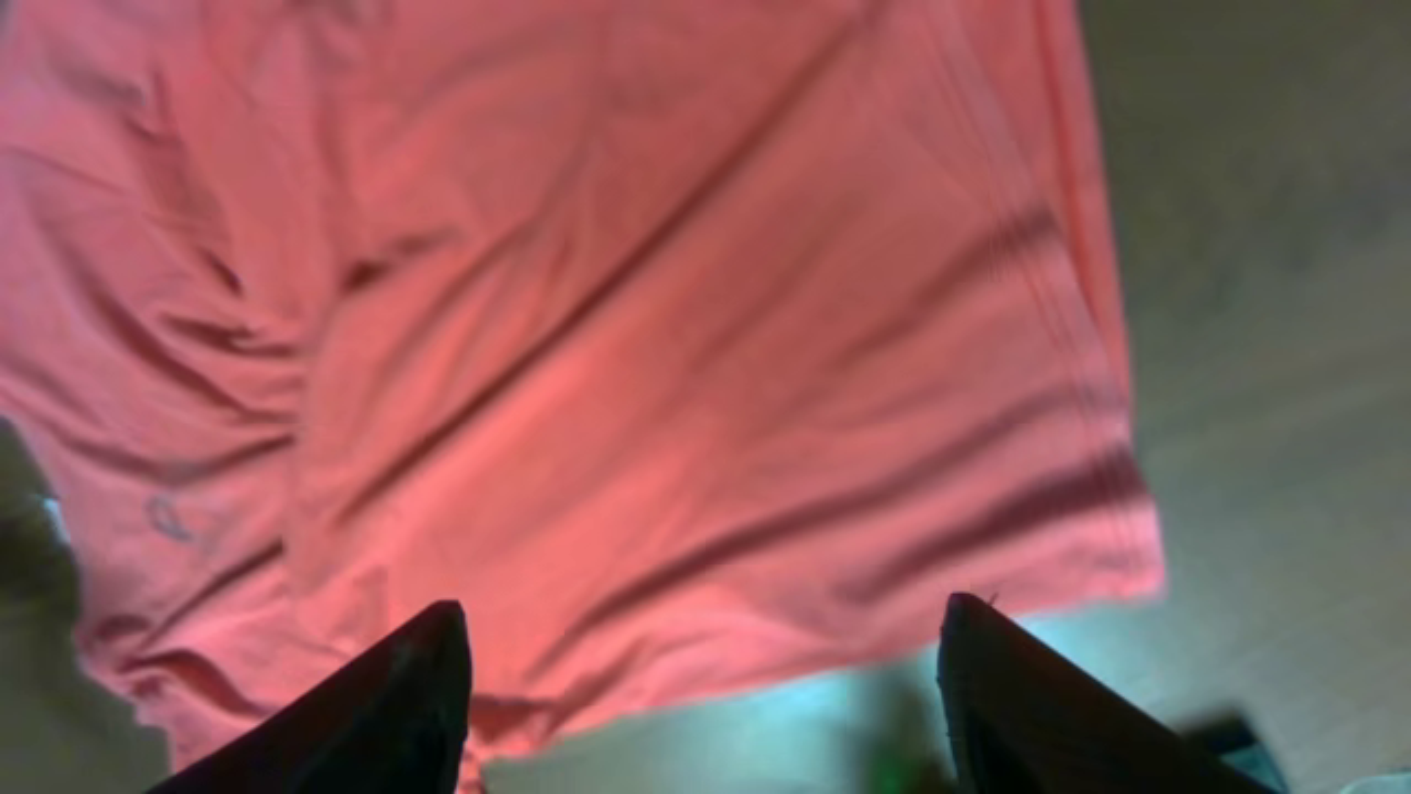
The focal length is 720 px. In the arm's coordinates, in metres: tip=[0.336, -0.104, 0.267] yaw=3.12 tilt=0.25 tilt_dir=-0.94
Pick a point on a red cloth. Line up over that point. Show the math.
Red cloth: pixel (565, 312)
Where the gripper would land: (787, 339)
Error right in the picture: about -0.117 m
Error up in the picture: about 0.012 m
Picture right, in the arm's axes = (cos(yaw), sin(yaw)) = (cos(3.12), sin(3.12)) = (-1.000, 0.022)
Picture up, in the arm's axes = (-sin(yaw), cos(yaw)) = (-0.022, -1.000)
Move = error right * picture right + error up * picture up = -0.117 * (-1.000, 0.022) + 0.012 * (-0.022, -1.000) = (0.117, -0.015) m
New position = tip + move = (0.336, -0.104) + (0.117, -0.015) = (0.453, -0.119) m
Length of the move = sqrt(0.117^2 + (-0.015)^2) = 0.118 m
Lined up before moving (within 0.02 m)? 0.118 >= 0.02, so no
